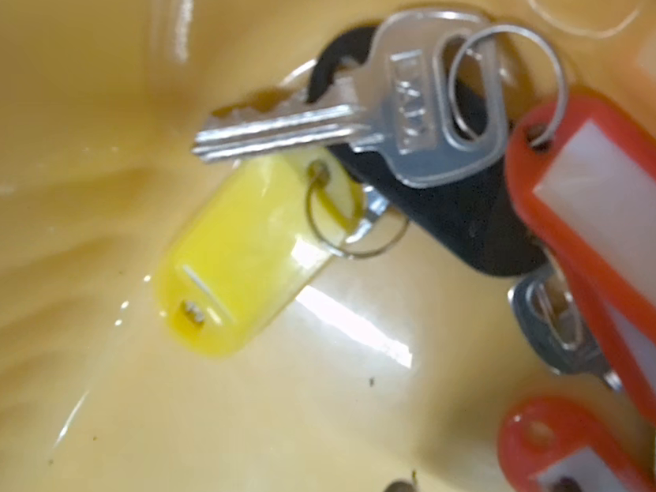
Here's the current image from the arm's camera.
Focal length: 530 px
Can you tell how far pixel (447, 56) is from the camera? Use a full sentence. Looking through the camera, pixel (447, 56) is about 79 mm away.
Pixel (419, 230) from pixel (318, 72), distance? Use a full sentence. In the real scene, pixel (419, 230) and pixel (318, 72) are separated by 30 mm, point to point.
Estimate depth: pixel (318, 72). Use a full sentence. From where the picture was taken, pixel (318, 72) is about 87 mm away.
